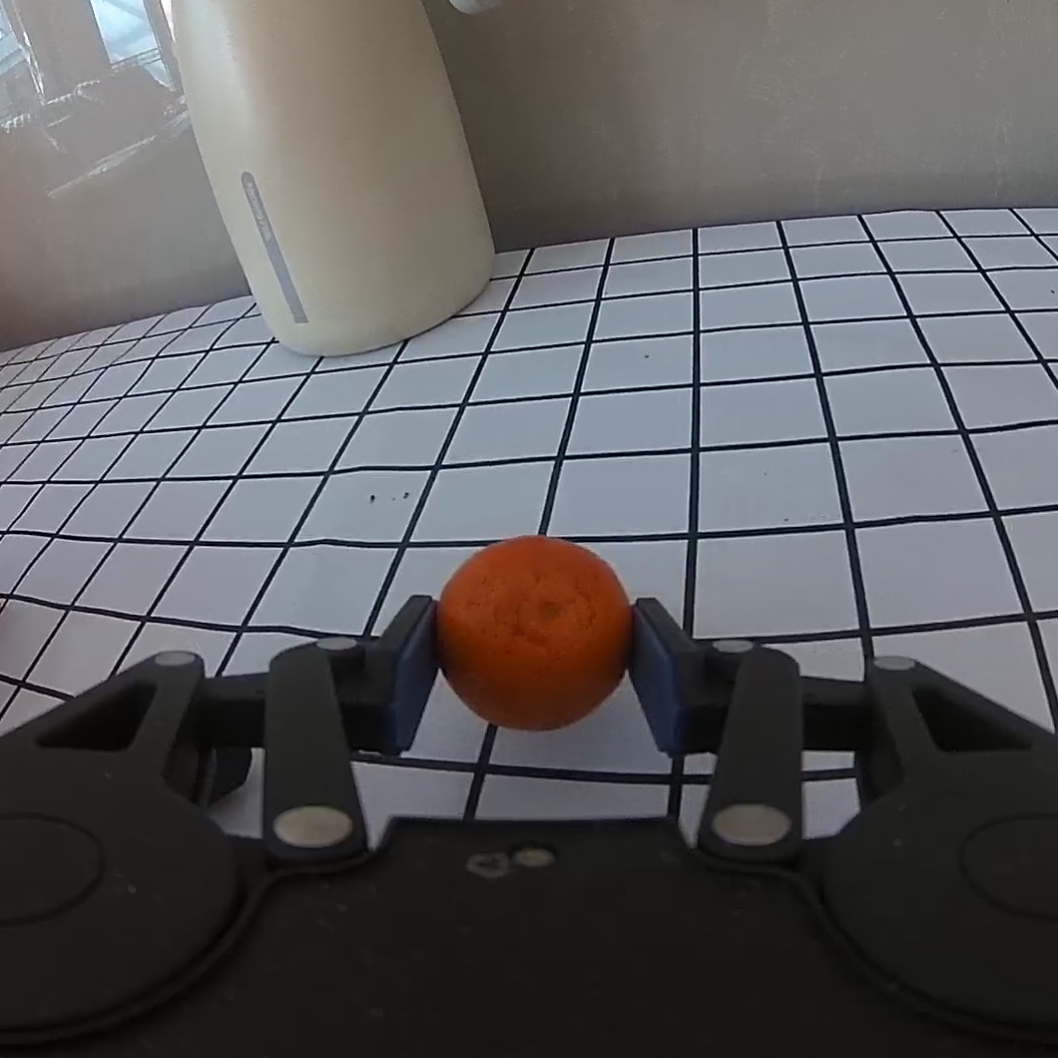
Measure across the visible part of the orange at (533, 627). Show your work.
Physical span ≈ 3.5 cm
Endpoints: (533, 536), (533, 730)
Span in the image = 730 − 536 = 194 px
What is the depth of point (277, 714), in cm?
7.6
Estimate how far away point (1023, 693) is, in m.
0.145
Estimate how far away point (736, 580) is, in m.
0.200
